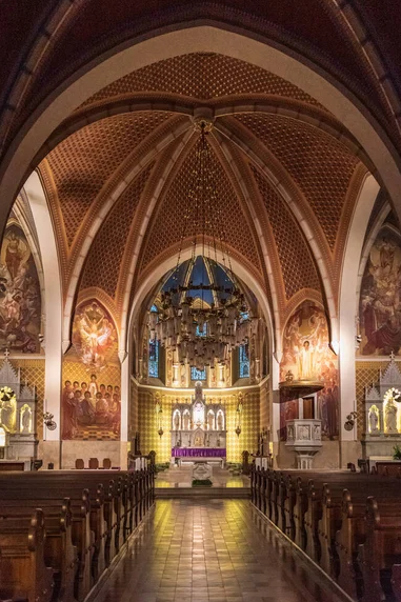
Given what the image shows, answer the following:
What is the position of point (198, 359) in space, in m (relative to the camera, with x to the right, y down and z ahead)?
(-0.06, 1.53, 19.85)

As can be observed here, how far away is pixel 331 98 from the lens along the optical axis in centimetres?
1541

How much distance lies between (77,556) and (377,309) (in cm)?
1841

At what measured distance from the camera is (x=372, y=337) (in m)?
24.1

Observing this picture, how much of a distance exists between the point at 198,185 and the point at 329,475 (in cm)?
1268

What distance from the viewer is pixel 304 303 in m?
25.8

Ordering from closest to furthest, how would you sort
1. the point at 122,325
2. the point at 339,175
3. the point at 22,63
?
1. the point at 22,63
2. the point at 339,175
3. the point at 122,325

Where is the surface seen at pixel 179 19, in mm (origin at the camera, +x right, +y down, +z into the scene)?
(-412, -5511, 14837)

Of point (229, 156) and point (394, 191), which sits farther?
point (229, 156)

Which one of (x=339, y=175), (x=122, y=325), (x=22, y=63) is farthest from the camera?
(x=122, y=325)

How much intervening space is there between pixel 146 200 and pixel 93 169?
280cm

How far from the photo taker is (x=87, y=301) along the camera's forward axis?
2569 cm

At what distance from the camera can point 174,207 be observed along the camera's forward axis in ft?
84.1

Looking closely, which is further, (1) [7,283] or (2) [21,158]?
(1) [7,283]

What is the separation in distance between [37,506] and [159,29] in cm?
1072

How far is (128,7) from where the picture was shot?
47.0ft

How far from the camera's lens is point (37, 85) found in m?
14.2

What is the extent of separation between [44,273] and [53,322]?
1.60 metres

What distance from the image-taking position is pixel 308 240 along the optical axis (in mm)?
23646

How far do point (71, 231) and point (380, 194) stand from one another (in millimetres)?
9424

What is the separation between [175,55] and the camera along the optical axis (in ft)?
52.8

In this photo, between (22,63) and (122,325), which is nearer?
(22,63)

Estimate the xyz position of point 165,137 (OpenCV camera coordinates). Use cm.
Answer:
(-101, -477, 2209)
